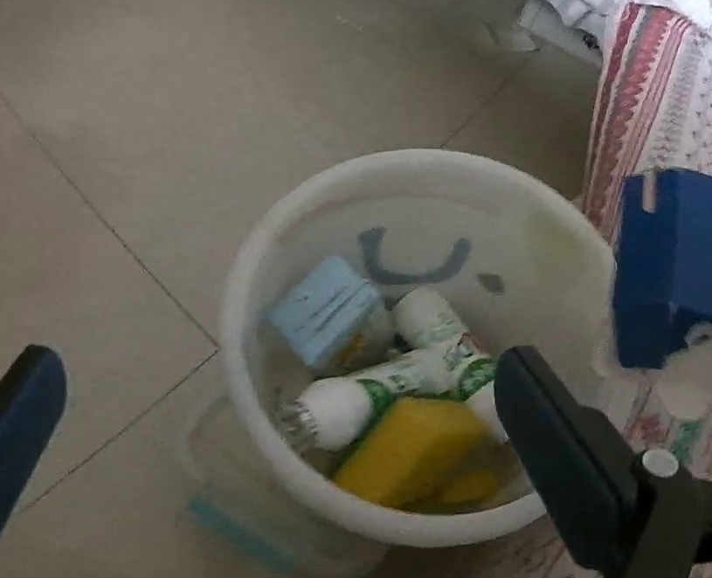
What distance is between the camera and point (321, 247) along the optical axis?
28.5 centimetres

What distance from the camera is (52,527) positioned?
0.395 metres

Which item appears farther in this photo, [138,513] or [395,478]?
[138,513]

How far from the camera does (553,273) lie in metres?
0.273

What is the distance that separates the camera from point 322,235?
10.97 inches

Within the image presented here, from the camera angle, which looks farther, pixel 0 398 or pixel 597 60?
pixel 597 60

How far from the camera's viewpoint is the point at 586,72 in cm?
82.7

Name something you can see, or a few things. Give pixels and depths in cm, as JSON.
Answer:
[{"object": "white bin", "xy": [301, 215], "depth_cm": 25.2}, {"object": "pale blue carton", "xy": [325, 306], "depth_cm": 26.0}]

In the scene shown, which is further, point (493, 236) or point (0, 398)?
point (493, 236)

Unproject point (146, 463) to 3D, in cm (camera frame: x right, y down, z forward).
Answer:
(-18.1, 16.3, 44.2)

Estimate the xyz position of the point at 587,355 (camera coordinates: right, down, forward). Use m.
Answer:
(0.113, 0.035, 0.246)

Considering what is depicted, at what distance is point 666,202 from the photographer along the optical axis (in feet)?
0.503

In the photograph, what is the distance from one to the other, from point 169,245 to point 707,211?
49.4cm

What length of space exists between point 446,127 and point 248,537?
555 millimetres

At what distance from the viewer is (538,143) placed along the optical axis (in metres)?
0.718

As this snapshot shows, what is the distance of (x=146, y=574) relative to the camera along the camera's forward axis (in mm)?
400

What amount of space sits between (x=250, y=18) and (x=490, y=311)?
589 mm

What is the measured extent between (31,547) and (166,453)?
0.162 m
